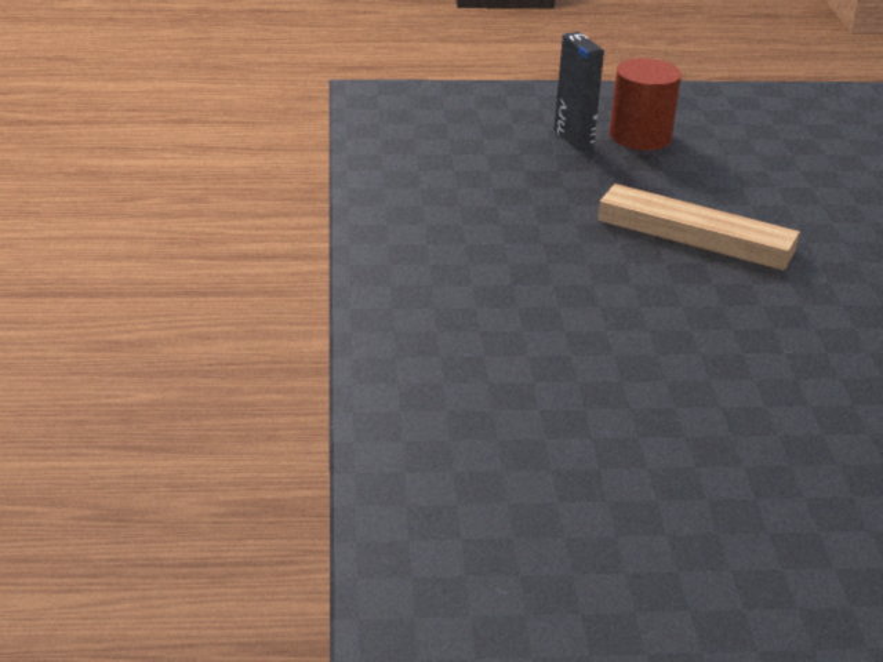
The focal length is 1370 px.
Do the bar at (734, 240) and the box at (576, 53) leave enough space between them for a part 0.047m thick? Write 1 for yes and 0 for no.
1
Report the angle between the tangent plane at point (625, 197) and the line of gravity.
90°
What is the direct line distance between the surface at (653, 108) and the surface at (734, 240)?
0.138m
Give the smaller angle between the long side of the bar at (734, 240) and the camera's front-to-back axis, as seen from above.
65°
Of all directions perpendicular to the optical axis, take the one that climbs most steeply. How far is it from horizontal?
56°
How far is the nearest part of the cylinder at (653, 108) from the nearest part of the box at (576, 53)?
0.018m
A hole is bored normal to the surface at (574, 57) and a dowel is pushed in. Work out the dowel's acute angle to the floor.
0°
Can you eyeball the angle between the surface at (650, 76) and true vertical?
90°
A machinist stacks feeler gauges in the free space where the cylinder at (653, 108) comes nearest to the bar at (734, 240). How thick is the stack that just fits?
0.077m
